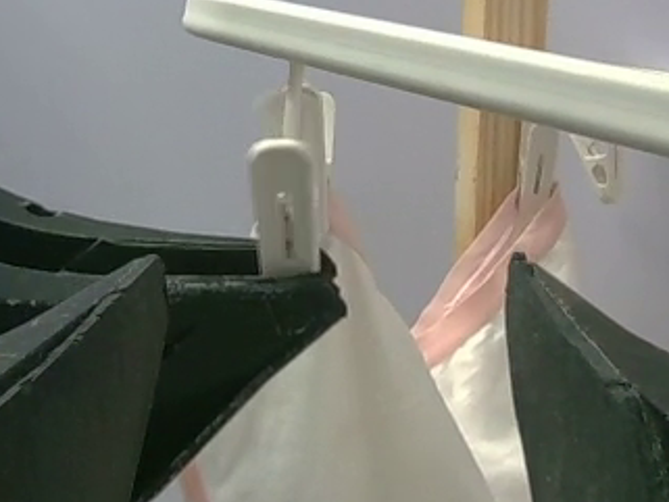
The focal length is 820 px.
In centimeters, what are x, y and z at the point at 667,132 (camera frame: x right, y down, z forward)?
(5.6, -2.0, 13.3)

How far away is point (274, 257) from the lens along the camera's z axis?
0.208m

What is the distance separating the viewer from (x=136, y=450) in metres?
0.136

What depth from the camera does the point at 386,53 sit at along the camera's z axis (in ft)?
0.553

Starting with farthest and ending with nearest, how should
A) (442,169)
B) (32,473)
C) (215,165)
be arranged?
(215,165) > (442,169) > (32,473)

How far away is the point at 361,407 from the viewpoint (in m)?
0.296

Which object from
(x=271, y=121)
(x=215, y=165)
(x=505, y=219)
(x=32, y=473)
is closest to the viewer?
(x=32, y=473)

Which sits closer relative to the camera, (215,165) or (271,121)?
(271,121)

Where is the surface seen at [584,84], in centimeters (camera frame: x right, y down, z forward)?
(4.4, -2.9, 14.1)

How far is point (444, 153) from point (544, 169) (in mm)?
168

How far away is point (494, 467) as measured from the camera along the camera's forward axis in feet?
1.081

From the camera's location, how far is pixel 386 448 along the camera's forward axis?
30.4cm

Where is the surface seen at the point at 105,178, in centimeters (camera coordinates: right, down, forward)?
(-20.9, -6.7, 75.1)

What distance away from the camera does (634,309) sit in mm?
533

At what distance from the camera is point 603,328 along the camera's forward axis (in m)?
0.108

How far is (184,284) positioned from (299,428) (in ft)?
0.347

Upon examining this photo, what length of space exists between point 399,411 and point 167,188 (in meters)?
0.461

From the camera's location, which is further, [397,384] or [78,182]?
[78,182]

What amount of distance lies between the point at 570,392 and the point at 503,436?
0.241 m

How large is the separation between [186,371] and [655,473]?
15.0 cm

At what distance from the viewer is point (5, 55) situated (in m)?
0.774

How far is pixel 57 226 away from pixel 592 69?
14.3 cm

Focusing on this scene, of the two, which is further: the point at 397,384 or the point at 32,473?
the point at 397,384
